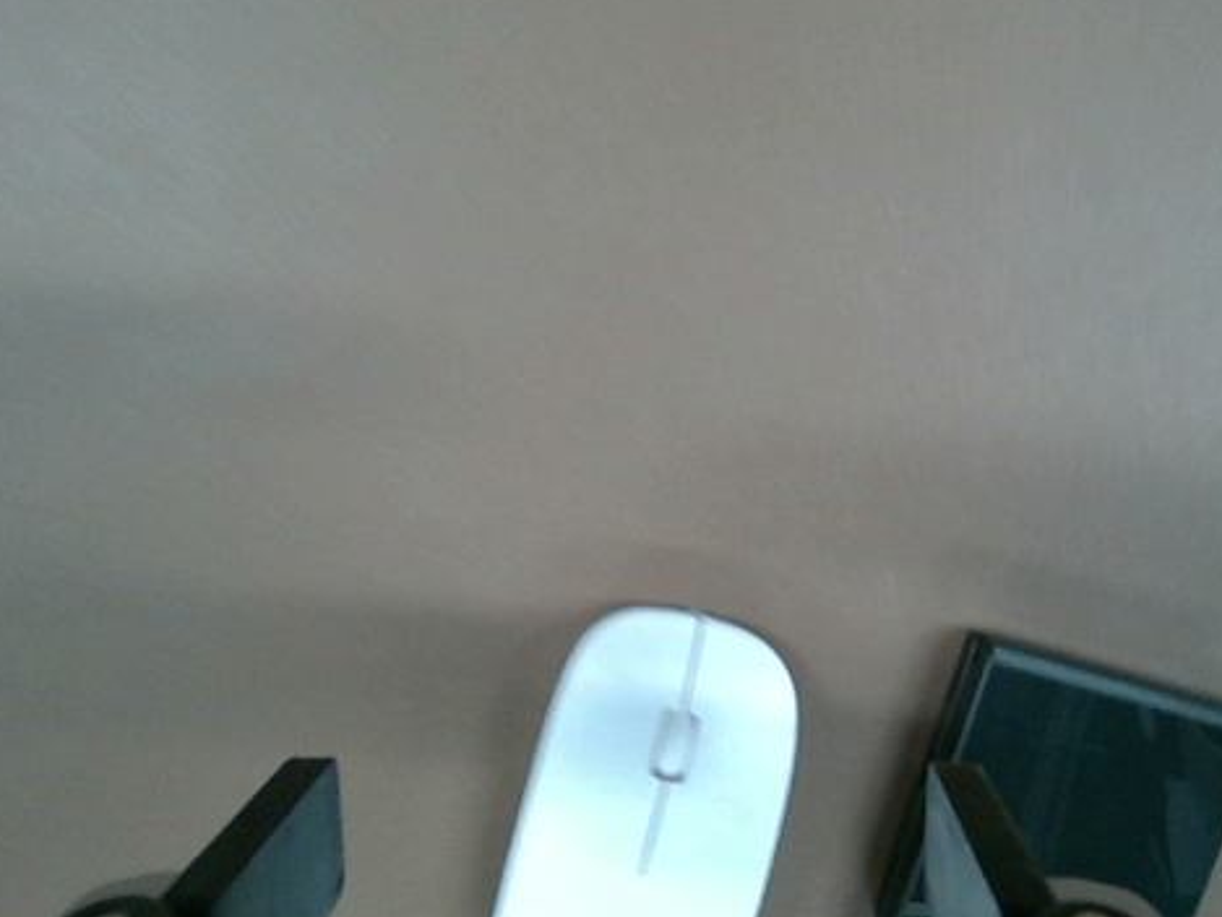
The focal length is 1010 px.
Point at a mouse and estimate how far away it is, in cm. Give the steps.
Location: (647, 832)
Endpoints: (521, 800), (768, 865)
Span in pixels = sqrt((768 - 521)^2 + (865 - 800)^2) = 255 px
True span: about 5.7 cm
Depth = focal length * true span / span in pixels = 1010 * 5.7 / 255 = 22.6 cm
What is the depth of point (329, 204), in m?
0.223
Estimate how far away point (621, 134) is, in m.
0.224
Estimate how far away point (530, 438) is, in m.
0.230
